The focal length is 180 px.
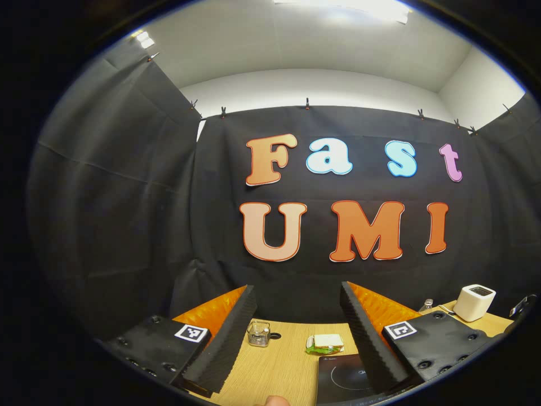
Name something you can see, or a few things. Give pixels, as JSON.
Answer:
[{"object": "bright light", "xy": [359, 7]}, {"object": "white ceiling", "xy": [314, 51]}]

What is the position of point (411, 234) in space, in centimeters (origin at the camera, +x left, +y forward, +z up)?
(-66.1, 65.2, -16.9)

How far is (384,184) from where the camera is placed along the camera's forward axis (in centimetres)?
74.7

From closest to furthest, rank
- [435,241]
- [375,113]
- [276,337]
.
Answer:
[276,337], [435,241], [375,113]

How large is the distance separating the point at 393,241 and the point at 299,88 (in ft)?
7.335

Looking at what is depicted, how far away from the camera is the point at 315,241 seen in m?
0.761

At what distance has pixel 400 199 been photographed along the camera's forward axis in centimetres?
70.8

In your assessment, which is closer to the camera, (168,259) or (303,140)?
(168,259)

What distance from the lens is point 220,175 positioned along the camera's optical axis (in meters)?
0.961

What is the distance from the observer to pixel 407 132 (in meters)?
0.787

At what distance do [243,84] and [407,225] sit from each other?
270.5cm

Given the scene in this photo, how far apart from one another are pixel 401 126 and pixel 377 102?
126.4 cm

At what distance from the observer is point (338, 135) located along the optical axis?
887 mm

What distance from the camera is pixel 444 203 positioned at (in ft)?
2.049

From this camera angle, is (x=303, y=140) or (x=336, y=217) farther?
(x=303, y=140)

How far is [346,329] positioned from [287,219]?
2.083ft

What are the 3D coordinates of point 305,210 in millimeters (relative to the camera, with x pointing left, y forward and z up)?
(-160, 808, -39)

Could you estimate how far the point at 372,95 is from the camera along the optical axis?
1627 mm
